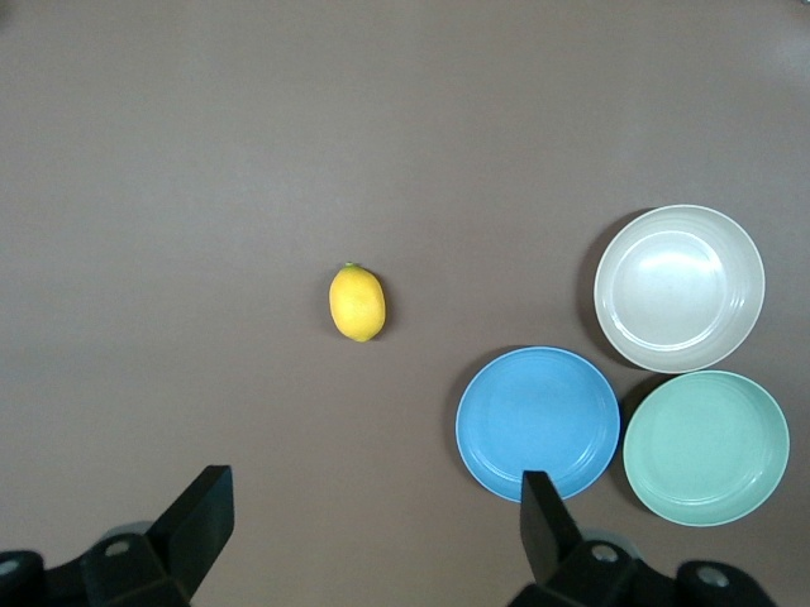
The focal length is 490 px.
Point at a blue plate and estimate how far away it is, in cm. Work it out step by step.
Pixel: (538, 410)
Opposite edges: (456, 429), (620, 417)
Apparent size = √((620 − 456)² + (429 − 417)²) = 164 px
Actual size ≈ 19.8 cm
Distance from the camera = focal length × actual size ÷ apparent size = 490 × 19.8 ÷ 164 = 59.2 cm
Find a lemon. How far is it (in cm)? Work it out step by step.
Pixel: (356, 291)
Opposite edges: (351, 263), (362, 340)
Apparent size = √((362 − 351)² + (340 − 263)²) = 78 px
Actual size ≈ 9.1 cm
Distance from the camera = focal length × actual size ÷ apparent size = 490 × 9.1 ÷ 78 = 57.2 cm
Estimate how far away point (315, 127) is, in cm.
58.5
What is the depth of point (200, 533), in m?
0.127
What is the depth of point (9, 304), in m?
0.621
